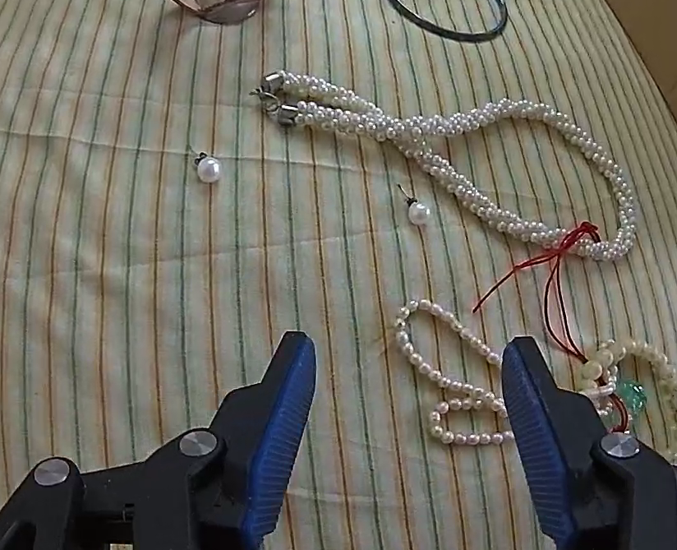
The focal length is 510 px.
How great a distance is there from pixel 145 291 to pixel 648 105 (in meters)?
0.269

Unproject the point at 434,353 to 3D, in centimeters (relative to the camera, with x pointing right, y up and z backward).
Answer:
(3.2, -2.7, -16.9)

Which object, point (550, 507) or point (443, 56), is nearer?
point (550, 507)

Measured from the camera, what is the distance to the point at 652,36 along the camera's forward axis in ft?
0.763

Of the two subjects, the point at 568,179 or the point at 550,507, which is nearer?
the point at 550,507

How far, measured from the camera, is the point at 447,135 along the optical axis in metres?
0.190

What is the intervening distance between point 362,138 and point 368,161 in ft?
0.036

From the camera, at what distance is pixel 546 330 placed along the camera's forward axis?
7.15 inches

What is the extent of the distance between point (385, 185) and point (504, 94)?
0.265 ft

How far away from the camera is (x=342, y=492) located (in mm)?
150

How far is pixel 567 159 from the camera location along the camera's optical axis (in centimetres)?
20.9

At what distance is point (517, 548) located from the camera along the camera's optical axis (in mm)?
153

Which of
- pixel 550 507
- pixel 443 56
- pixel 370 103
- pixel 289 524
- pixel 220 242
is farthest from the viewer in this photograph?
pixel 443 56

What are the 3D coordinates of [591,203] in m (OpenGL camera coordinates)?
(0.112, 0.030, -0.204)

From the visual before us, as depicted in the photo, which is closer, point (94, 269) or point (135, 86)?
point (94, 269)

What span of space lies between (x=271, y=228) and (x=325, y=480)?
3.32 inches

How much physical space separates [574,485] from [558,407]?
20mm

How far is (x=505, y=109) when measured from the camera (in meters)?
0.204

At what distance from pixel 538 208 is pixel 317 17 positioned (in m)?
0.128

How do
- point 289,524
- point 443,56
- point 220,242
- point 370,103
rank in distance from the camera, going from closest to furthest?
point 289,524, point 220,242, point 370,103, point 443,56

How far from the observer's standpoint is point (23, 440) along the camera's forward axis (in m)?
0.133

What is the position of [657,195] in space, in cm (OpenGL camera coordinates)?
(15.9, 3.7, -21.5)

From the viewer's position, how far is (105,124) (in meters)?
0.169
